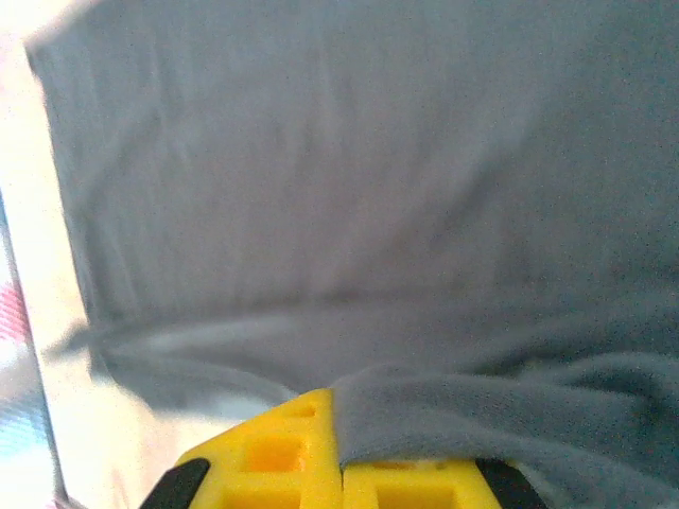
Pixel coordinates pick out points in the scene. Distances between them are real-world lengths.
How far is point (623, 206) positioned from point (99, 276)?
46.7 cm

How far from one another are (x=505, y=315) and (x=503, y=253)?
30 mm

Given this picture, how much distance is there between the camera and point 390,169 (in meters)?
0.225

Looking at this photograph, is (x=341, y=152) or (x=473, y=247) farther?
(x=341, y=152)

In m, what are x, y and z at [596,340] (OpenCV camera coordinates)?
(0.113, 0.036, 0.177)

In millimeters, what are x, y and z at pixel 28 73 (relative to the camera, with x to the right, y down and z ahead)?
(-350, -208, 472)

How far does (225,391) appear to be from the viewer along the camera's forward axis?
0.344m

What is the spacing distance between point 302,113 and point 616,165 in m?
0.167

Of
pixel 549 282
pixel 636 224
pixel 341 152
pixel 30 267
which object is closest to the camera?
pixel 636 224

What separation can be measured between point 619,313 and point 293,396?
207mm

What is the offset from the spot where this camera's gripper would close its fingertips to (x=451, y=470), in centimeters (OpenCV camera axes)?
(1.6, -0.3, -3.2)

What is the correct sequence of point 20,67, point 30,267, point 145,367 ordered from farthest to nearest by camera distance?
1. point 30,267
2. point 20,67
3. point 145,367

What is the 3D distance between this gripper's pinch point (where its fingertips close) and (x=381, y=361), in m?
0.160

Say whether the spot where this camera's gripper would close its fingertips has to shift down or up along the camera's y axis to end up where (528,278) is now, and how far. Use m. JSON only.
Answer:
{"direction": "up", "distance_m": 0.025}

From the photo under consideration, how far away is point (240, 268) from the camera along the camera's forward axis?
309mm

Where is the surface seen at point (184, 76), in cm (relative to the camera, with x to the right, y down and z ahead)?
(-11.4, -13.6, 31.3)

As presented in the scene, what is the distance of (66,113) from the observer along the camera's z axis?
433 mm

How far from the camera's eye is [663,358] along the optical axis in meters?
0.161

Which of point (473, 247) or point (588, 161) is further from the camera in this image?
point (473, 247)

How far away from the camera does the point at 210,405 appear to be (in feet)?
1.187

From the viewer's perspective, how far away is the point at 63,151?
450 mm

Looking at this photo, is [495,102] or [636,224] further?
[495,102]

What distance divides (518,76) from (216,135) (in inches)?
8.09

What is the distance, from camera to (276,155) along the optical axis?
271 mm

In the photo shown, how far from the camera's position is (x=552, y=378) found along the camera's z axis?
18.2cm

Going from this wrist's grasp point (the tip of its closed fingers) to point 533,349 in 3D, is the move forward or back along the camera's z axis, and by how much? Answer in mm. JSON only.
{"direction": "forward", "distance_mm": 100}

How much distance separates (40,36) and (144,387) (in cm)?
38.6
